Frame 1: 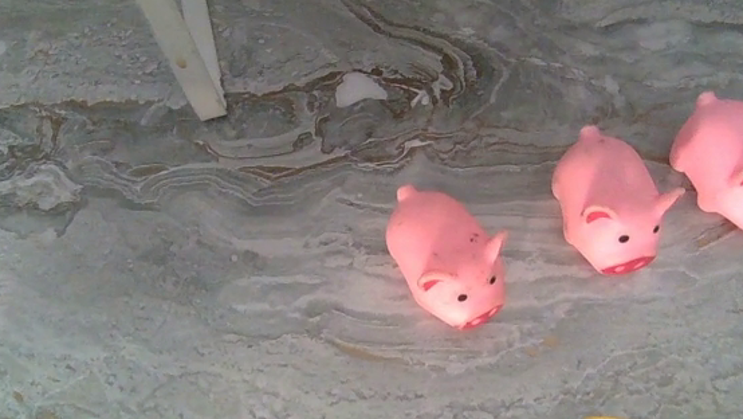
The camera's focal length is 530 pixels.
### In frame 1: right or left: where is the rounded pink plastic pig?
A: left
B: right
B

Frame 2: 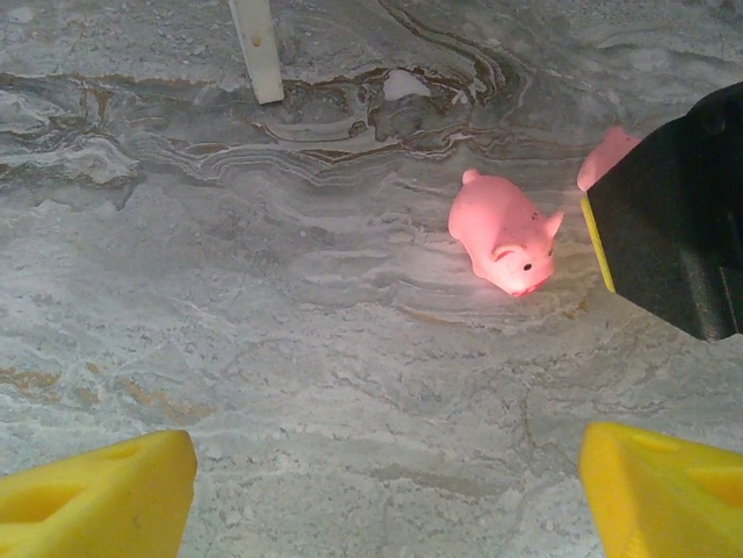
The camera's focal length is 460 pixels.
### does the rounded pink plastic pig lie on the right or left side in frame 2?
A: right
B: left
A

